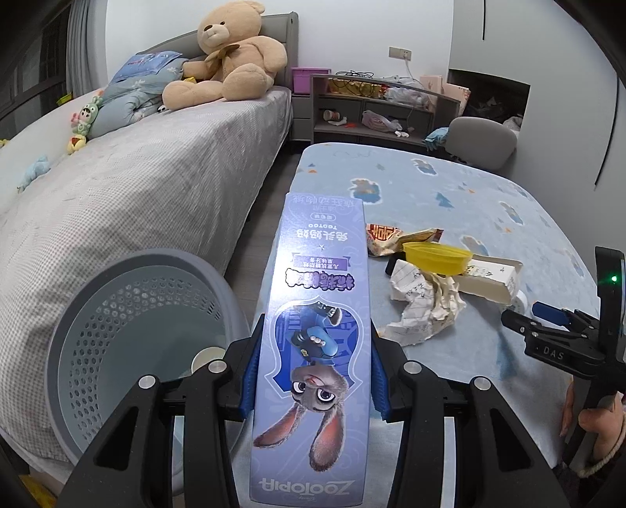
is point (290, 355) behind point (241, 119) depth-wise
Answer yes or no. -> no
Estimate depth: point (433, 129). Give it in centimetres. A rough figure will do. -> 123 cm
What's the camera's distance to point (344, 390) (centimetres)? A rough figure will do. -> 8 cm
